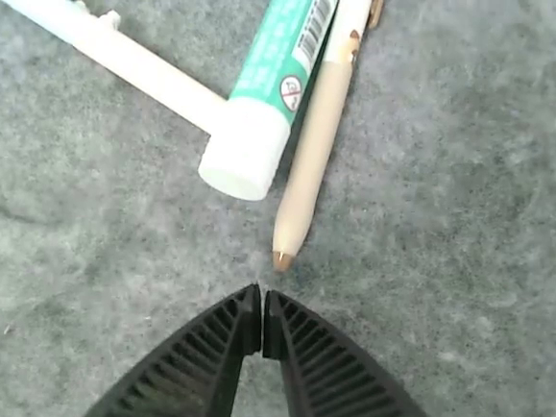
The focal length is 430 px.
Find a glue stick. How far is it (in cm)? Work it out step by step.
Position in the image: (246, 144)
Edge pixels: (237, 80), (298, 103)
Size in pixels = sqrt((298 - 237)^2 + (103 - 80)^2) = 65 px
Actual size ≈ 1.9 cm
Depth = focal length * actual size / size in pixels = 430 * 1.9 / 65 = 12.6 cm
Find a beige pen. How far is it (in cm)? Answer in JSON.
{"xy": [295, 211], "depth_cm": 13.3}
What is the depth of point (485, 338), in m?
0.135
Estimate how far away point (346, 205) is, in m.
0.139
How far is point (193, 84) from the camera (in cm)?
13.9
